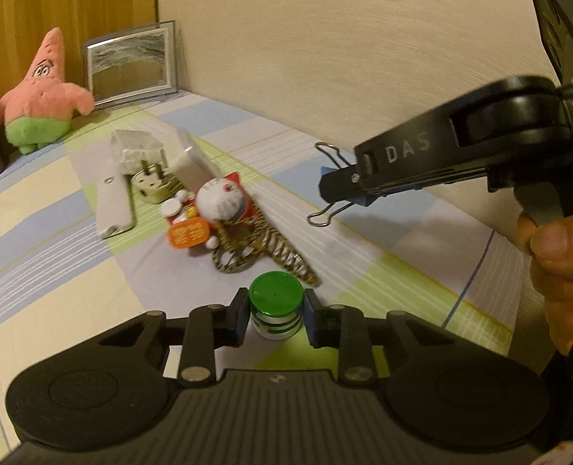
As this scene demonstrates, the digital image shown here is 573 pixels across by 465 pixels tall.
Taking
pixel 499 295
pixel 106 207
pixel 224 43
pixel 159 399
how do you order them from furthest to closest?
pixel 224 43 → pixel 106 207 → pixel 499 295 → pixel 159 399

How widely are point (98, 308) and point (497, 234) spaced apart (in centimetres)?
38.5

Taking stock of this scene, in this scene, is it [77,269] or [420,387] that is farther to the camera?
[77,269]

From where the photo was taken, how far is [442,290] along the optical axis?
0.634ft

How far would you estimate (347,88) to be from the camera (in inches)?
11.78

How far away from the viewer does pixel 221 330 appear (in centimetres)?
10.2

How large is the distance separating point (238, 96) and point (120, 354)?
0.472 meters

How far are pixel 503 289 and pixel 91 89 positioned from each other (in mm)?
740

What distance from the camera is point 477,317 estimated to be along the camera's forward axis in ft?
0.568

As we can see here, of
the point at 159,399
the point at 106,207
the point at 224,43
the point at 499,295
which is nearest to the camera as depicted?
the point at 159,399

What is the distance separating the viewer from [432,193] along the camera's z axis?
28.9 centimetres

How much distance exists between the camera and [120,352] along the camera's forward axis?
0.062 m

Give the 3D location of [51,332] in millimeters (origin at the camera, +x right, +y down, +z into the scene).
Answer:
(-177, 78, 144)

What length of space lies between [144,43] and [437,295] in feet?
2.107

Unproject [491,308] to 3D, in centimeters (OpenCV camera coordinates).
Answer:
(17.0, 6.3, 17.9)

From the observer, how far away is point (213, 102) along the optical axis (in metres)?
0.470

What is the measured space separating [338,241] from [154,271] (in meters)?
0.150

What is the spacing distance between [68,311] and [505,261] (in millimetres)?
394

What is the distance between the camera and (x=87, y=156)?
329 mm

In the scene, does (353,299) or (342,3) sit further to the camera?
(342,3)

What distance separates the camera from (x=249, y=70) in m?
0.392

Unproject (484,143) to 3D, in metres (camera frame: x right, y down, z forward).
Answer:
(0.057, -0.025, 0.061)

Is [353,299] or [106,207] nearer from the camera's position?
[353,299]
